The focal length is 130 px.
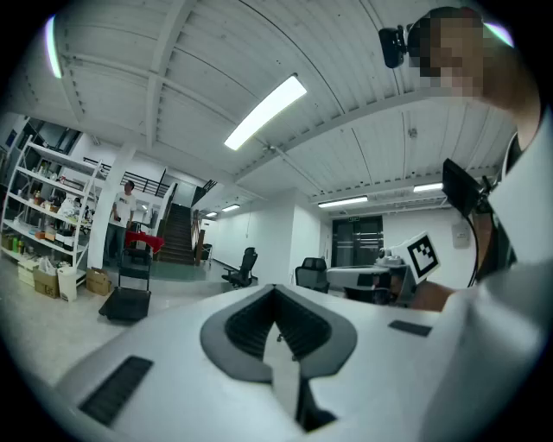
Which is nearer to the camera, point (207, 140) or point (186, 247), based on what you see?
point (207, 140)

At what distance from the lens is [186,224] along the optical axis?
18.440 ft

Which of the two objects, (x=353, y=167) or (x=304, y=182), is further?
(x=304, y=182)

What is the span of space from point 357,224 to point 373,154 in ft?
10.53

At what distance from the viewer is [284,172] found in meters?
2.72

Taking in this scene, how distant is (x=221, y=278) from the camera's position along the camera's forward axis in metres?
3.10

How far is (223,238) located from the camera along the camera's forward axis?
18.368ft

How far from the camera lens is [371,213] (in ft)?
12.13

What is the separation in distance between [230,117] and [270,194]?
8.442ft

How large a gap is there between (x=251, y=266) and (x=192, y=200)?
844.2cm

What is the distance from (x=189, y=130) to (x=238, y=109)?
1007 mm

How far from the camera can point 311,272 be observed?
1657 millimetres

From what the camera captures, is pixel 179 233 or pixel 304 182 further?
pixel 179 233

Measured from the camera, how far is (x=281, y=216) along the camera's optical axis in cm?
342.4

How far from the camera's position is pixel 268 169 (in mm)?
2703

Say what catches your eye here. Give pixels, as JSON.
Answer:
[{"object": "cart", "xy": [126, 302]}]

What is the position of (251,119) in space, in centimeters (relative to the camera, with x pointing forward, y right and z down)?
(114.7, -23.4, -106.3)

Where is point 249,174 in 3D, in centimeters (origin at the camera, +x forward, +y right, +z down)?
(261.0, -52.4, -97.2)
